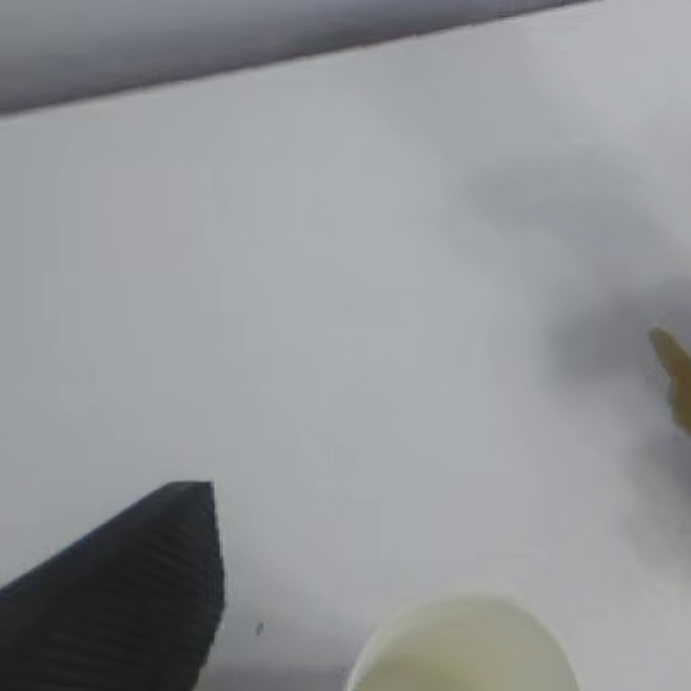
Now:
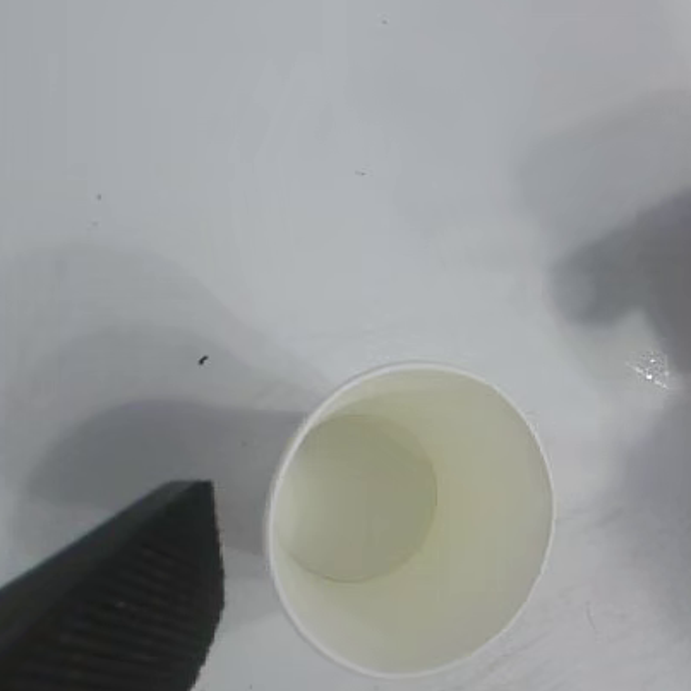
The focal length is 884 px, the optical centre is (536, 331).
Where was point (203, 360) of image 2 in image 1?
[259, 629]
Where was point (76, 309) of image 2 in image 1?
hidden
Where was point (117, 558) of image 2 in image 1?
on the gripper
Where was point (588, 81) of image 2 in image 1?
[555, 337]
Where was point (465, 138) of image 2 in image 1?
[459, 400]
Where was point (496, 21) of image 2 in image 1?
[471, 304]
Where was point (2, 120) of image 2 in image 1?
[81, 451]
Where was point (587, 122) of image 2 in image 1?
[560, 370]
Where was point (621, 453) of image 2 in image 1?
[645, 659]
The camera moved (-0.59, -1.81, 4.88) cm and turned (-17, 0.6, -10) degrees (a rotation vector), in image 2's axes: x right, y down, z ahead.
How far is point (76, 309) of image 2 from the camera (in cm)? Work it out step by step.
Match in image 1: hidden, so can't triangulate
Depth by eye ≈ 26.1 cm
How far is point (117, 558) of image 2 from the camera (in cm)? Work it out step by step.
Match in image 1: it moves with the camera, so can't triangulate
Depth by eye ≈ 9.5 cm
